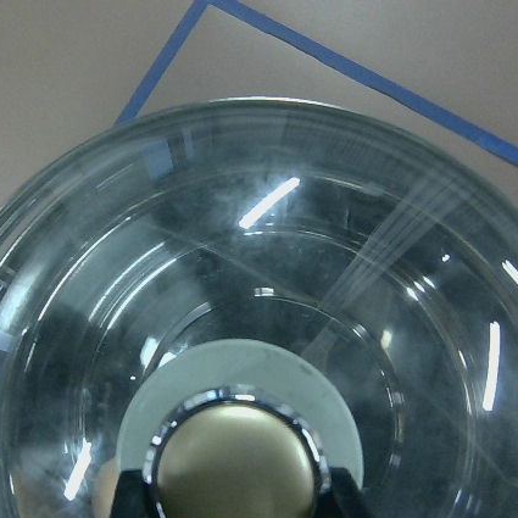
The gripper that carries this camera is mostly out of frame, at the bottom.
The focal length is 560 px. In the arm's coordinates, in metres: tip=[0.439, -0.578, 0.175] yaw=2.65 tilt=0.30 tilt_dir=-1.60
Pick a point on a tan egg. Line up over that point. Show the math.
Tan egg: pixel (107, 474)
Going straight down, the gripper lands at: (233, 500)
Error right in the picture ≈ -0.066 m
Error up in the picture ≈ -0.007 m (measured parallel to the ground, though from here the point appears above the landing spot)
Picture right, in the arm's axes = (cos(yaw), sin(yaw)) = (cos(2.65), sin(2.65)) = (-0.882, 0.472)
Picture up, in the arm's axes = (-sin(yaw), cos(yaw)) = (-0.472, -0.882)
Move = error right * picture right + error up * picture up = -0.066 * (-0.882, 0.472) + (-0.007) * (-0.472, -0.882) = (0.062, -0.025) m
Goal = tip + move = (0.439, -0.578) + (0.062, -0.025) = (0.501, -0.603) m
Length of the move = sqrt(0.062^2 + (-0.025)^2) = 0.067 m
Lined up to begin with (within 0.02 m)? 0.067 >= 0.02, so no
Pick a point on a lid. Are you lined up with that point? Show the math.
Lid: pixel (276, 259)
Going straight down, the gripper lands at: (233, 500)
Error right in the picture ≈ 0.016 m
Error up in the picture ≈ 0.091 m
Picture right, in the arm's axes = (cos(yaw), sin(yaw)) = (cos(2.65), sin(2.65)) = (-0.882, 0.472)
Picture up, in the arm's axes = (-sin(yaw), cos(yaw)) = (-0.472, -0.882)
Move = error right * picture right + error up * picture up = 0.016 * (-0.882, 0.472) + 0.091 * (-0.472, -0.882) = (-0.057, -0.073) m
Goal = tip + move = (0.439, -0.578) + (-0.057, -0.073) = (0.382, -0.651) m
Length of the move = sqrt((-0.057)^2 + (-0.073)^2) = 0.093 m
Lined up (within 0.02 m)? 0.093 >= 0.02, so no
